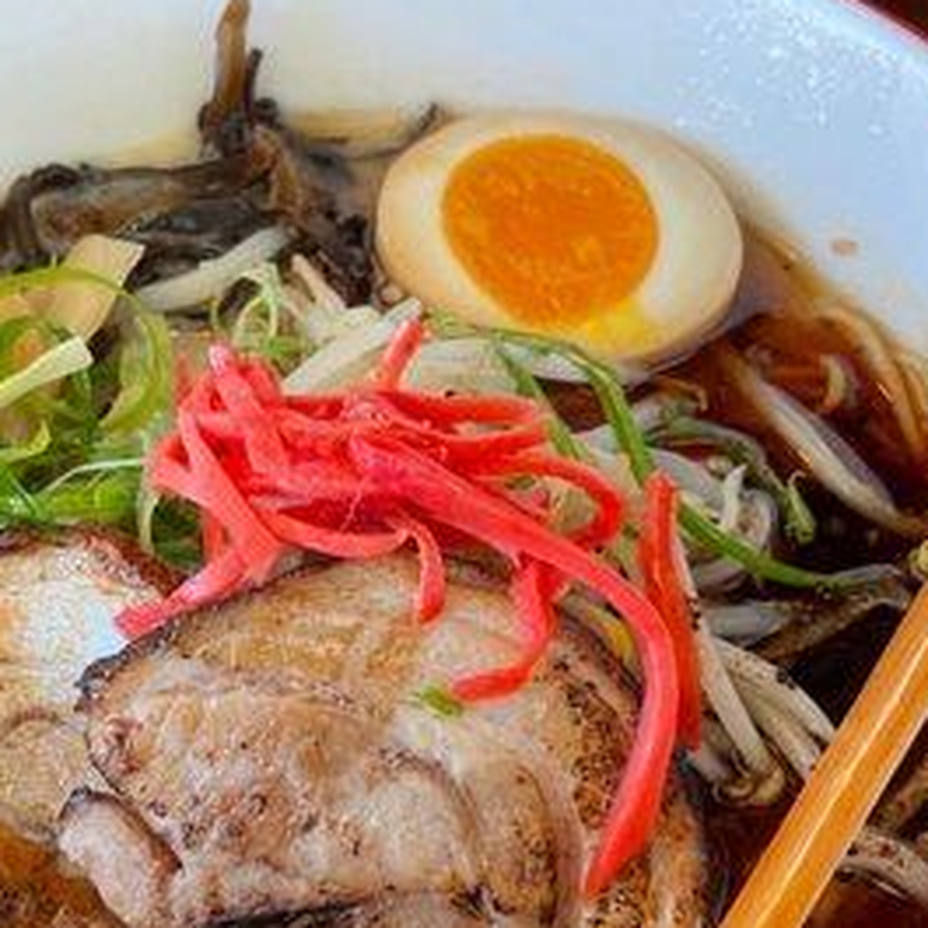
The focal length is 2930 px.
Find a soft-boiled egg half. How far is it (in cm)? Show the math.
Location: (562, 232)
Edges: (379, 194), (737, 267)
Span in the image = √((737 − 379)² + (267 − 194)²) = 365 px
Physical span ≈ 5.8 cm
Distance = focal length × physical span / span in the image = 2930 × 5.8 / 365 = 46.6 cm
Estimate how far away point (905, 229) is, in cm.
46.0
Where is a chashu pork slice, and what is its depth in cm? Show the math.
Location: (362, 859)
Edges: (61, 831), (698, 901)
Span in the image = √((698 − 61)² + (901 − 831)²) = 641 px
Physical span ≈ 8.2 cm
Distance = focal length × physical span / span in the image = 2930 × 8.2 / 641 = 37.5 cm
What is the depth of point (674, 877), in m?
0.37
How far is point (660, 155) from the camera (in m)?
0.47
